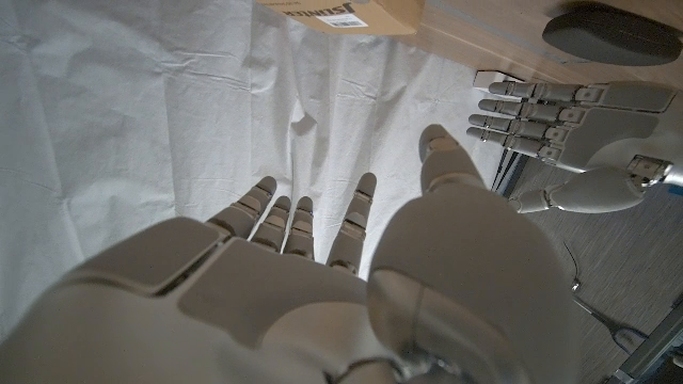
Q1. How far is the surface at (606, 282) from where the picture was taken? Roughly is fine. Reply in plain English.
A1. Somewhere near 1.35 meters.

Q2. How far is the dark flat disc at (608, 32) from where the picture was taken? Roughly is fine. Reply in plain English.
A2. Somewhere near 0.27 meters.

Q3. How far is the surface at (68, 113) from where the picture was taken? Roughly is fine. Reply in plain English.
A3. Somewhere near 0.49 meters.

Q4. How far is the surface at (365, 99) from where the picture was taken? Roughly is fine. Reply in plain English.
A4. Somewhere near 0.69 meters.

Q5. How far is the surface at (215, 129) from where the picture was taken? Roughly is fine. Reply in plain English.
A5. Somewhere near 0.58 meters.

